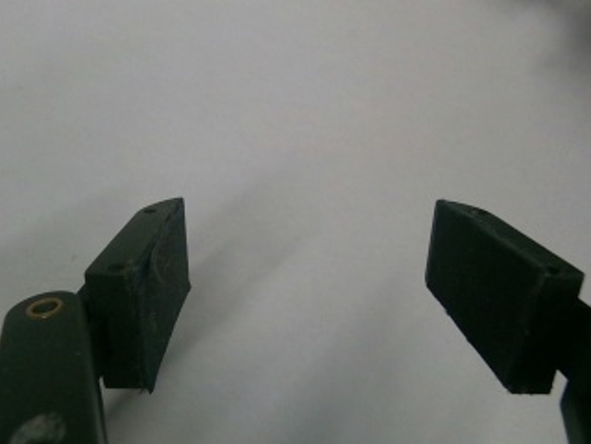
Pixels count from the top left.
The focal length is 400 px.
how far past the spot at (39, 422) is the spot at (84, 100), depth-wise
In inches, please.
3.9 inches.
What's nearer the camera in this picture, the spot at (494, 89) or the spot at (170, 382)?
The spot at (170, 382).
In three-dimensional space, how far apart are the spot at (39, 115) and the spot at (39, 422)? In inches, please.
4.9 inches.
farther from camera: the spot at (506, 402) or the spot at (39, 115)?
The spot at (506, 402).
